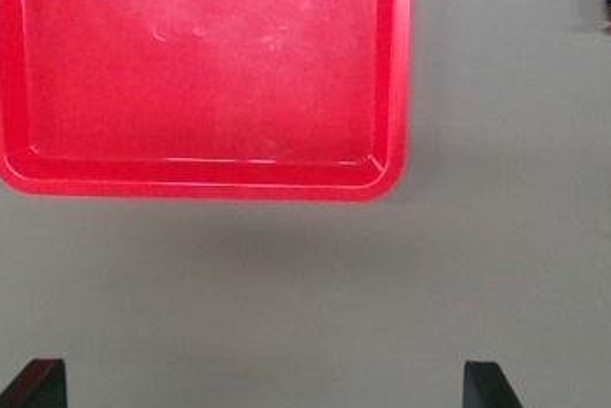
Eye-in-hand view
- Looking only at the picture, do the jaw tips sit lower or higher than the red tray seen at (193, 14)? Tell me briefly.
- In the picture, the jaw tips appear lower than the red tray seen at (193, 14).
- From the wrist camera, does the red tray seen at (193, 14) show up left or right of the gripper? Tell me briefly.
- The red tray? left.
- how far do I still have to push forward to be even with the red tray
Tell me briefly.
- 0.384 meters along the approach axis.
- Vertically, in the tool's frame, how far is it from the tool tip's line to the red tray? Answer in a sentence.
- That's 0.115 meters up, gripper frame.
